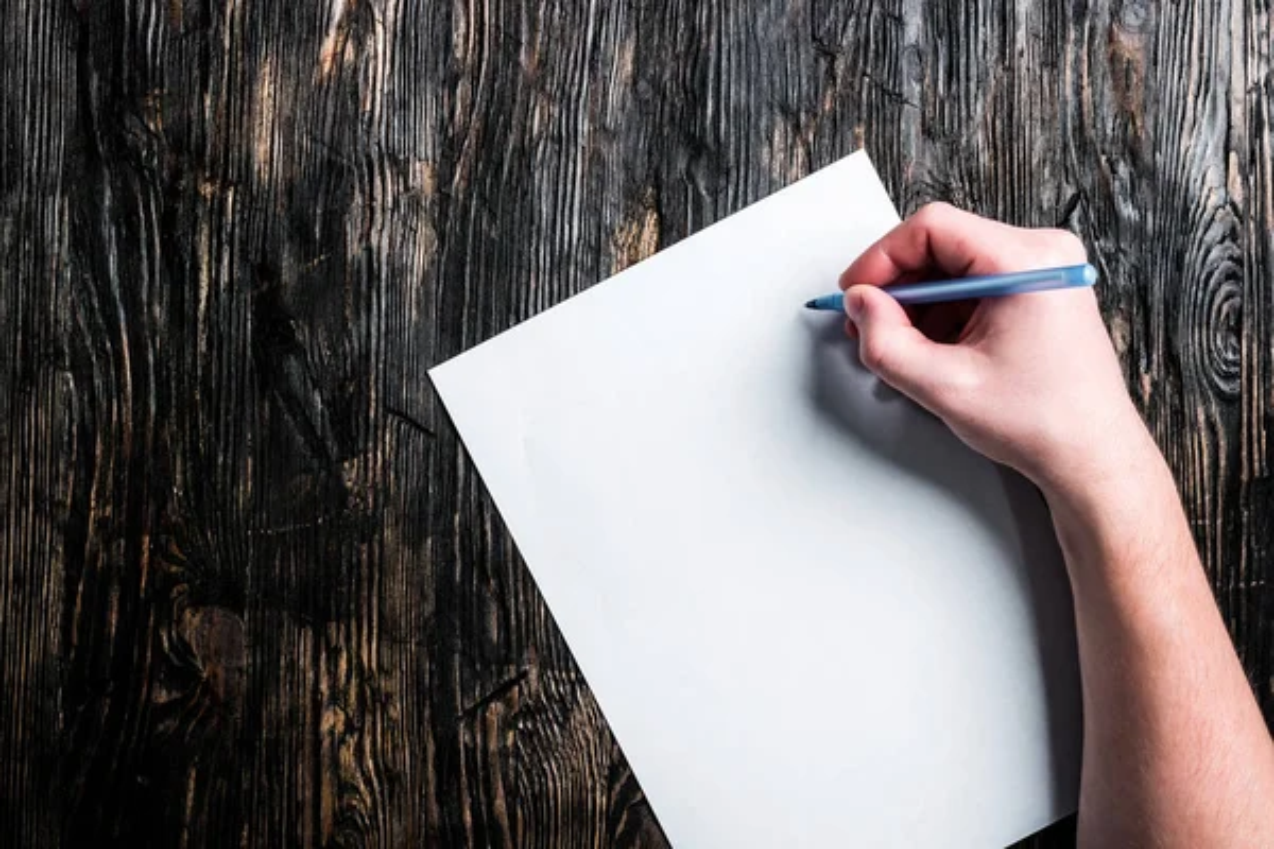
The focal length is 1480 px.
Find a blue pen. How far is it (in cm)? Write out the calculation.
Location: (975, 287)
Edges: (805, 304), (1096, 274)
Apparent size = sqrt((1096 - 805)^2 + (304 - 274)^2) = 293 px
Physical size ≈ 12.6 cm
Distance from the camera = focal length * physical size / apparent size = 1480 * 12.6 / 293 = 63.6 cm
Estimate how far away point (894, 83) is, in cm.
71.2
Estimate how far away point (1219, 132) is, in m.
0.715
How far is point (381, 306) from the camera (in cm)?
70.7
